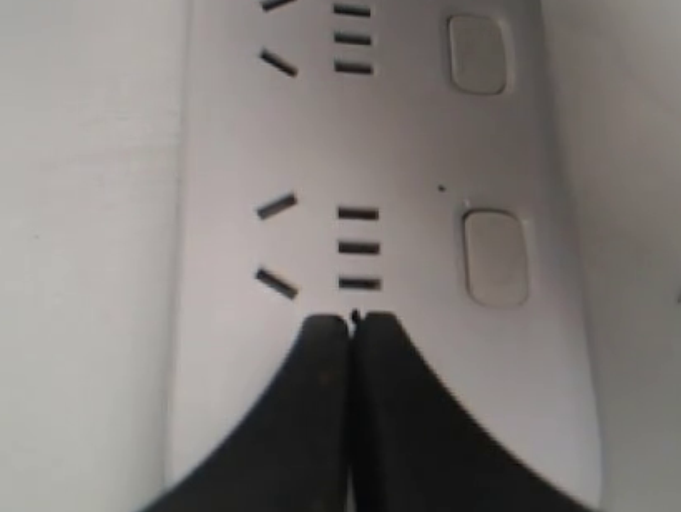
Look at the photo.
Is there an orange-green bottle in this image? nope
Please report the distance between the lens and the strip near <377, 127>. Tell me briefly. Roughly 14.9 centimetres from the viewpoint.
